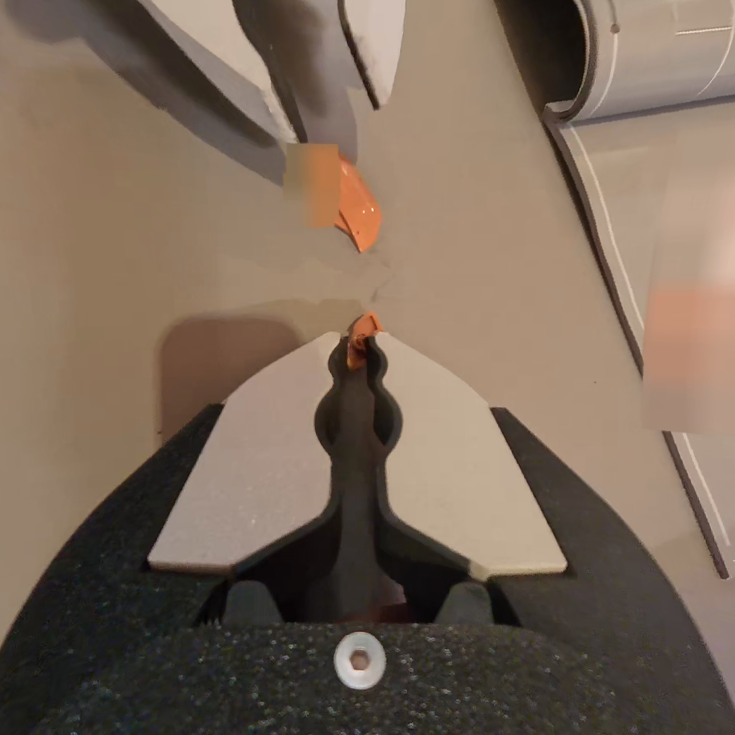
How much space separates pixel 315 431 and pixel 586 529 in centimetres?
5.2

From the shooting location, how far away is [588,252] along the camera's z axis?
0.577ft

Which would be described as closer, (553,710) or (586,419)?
(553,710)

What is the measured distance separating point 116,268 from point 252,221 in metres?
0.05

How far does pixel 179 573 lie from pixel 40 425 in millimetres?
108

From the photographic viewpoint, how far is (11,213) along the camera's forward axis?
14.7 cm

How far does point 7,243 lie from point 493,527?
178 millimetres

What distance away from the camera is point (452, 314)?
0.16 metres

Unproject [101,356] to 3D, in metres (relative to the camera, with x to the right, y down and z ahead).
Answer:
(-0.090, -0.004, 0.142)

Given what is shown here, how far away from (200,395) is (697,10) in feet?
0.74

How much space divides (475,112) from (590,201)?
61mm

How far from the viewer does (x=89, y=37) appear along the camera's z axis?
6.44 inches

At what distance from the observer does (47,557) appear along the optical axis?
128 millimetres

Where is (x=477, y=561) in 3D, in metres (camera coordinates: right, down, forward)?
(0.017, 0.030, 0.065)

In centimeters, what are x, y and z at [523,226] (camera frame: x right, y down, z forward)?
(6.4, -5.7, 17.4)

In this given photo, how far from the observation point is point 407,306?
0.16 m

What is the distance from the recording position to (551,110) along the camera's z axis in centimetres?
17.9

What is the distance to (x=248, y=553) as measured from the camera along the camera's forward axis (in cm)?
6.4

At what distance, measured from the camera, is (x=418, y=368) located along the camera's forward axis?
10.8 cm
